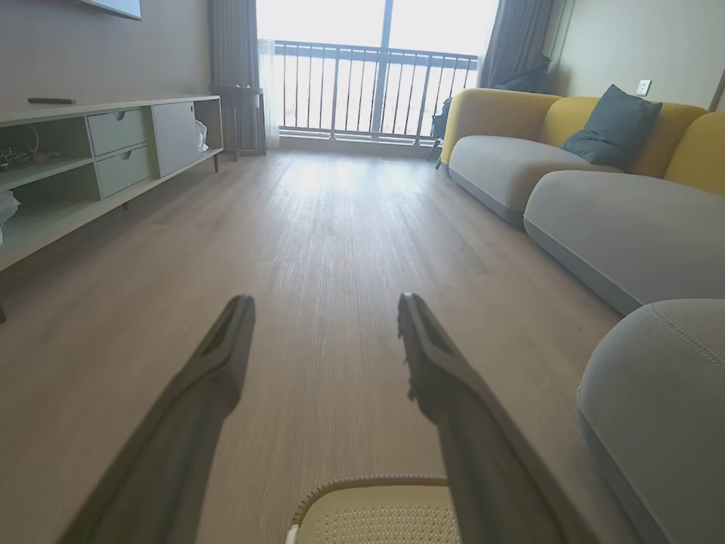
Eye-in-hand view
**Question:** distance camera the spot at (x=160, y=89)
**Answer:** 222.0 centimetres from the camera.

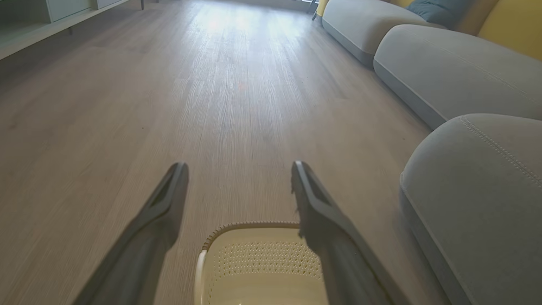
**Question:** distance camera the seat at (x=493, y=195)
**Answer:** 49.5 centimetres from the camera.

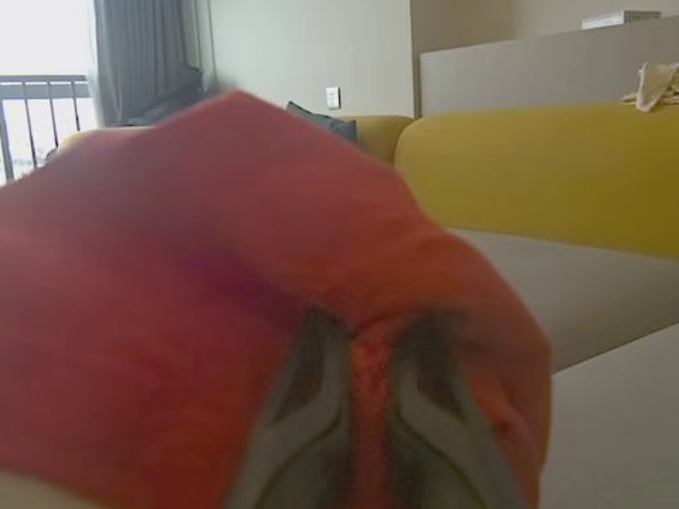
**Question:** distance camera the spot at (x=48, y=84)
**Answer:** 362.9 centimetres from the camera.

